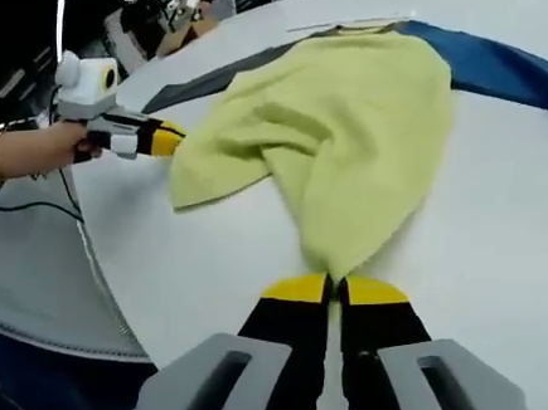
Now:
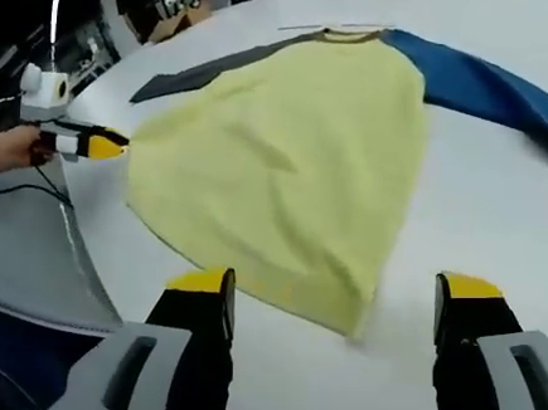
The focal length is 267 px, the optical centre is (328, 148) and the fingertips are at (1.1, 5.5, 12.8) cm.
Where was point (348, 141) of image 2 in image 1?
[377, 127]
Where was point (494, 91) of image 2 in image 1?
[524, 74]
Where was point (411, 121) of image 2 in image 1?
[440, 105]
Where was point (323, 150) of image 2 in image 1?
[354, 136]
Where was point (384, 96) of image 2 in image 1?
[410, 82]
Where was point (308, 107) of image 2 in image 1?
[332, 100]
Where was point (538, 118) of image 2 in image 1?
out of view
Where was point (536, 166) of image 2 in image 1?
out of view
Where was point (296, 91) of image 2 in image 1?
[318, 86]
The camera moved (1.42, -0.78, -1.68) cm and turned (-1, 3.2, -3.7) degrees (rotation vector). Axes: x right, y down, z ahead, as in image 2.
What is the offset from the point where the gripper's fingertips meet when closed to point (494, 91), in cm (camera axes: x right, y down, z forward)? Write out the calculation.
Same point in image 1: (524, 74)
Lens distortion: too large to triangulate
Depth ≈ 24.1 cm
Right of the camera ≈ 17.6 cm
Down from the camera ≈ -6.2 cm
Offset = (right, down, depth) - fingertips = (17.6, -6.2, 24.1) - (1.1, 5.5, 12.8) = (16.5, -11.7, 11.3) cm
If I closed now, would that point be between the fingertips? no
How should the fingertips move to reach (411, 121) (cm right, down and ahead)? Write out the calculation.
Same point in image 1: (440, 105)
Lens distortion: too large to triangulate
Depth ≈ 22.9 cm
Right of the camera ≈ 7.3 cm
Down from the camera ≈ -2.4 cm
Offset = (right, down, depth) - fingertips = (7.3, -2.4, 22.9) - (1.1, 5.5, 12.8) = (6.2, -7.9, 10.1) cm
If I closed now, would that point be between the fingertips? no
